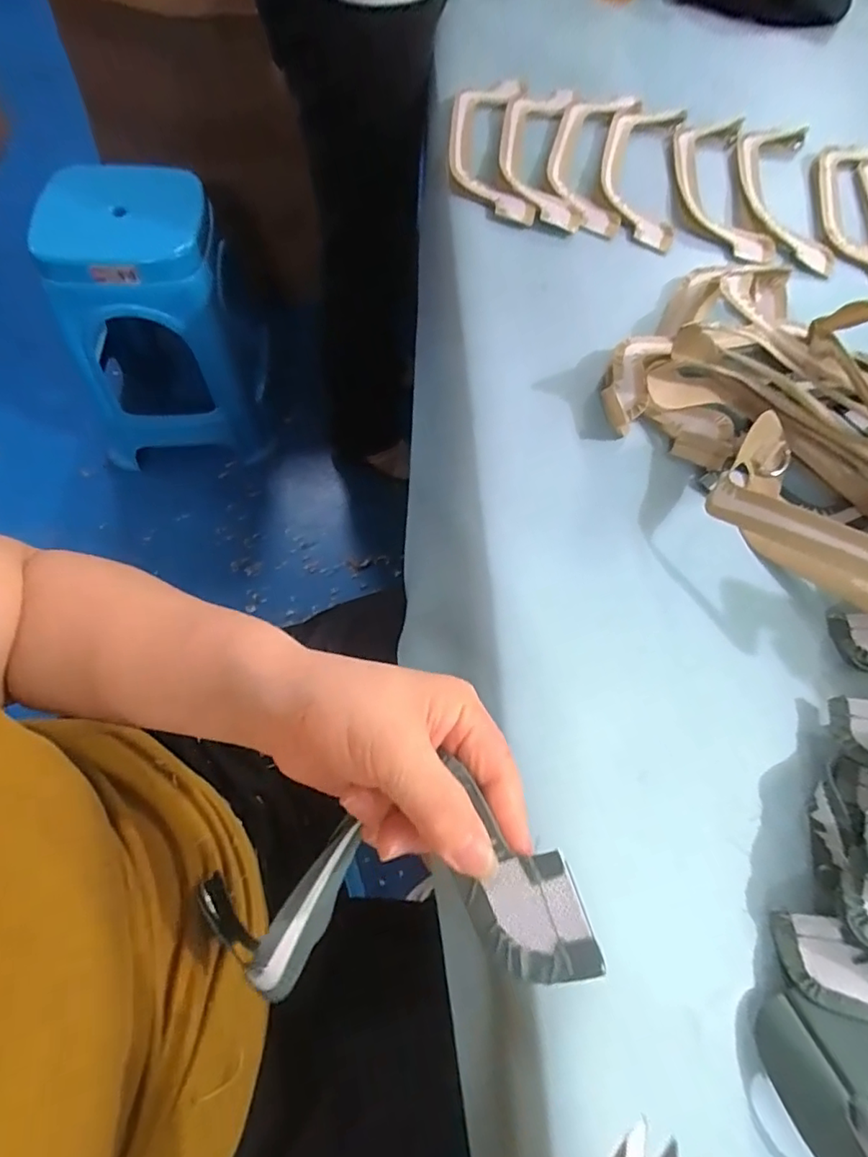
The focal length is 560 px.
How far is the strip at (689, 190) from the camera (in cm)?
59.6
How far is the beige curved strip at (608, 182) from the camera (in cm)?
59.8
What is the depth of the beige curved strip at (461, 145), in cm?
59.5
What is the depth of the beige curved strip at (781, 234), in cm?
60.1
